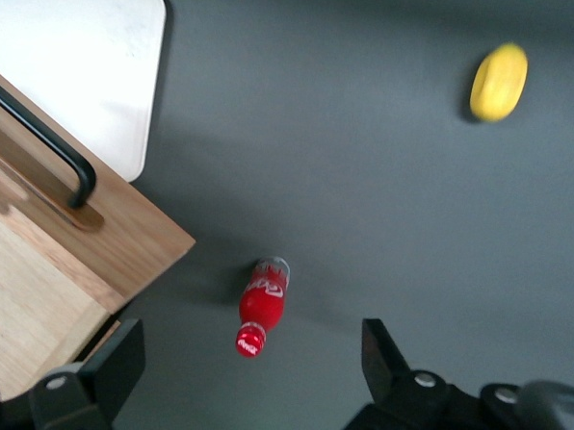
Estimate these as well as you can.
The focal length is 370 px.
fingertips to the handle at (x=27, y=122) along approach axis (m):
0.101
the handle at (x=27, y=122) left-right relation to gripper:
left
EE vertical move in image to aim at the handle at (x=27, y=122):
up
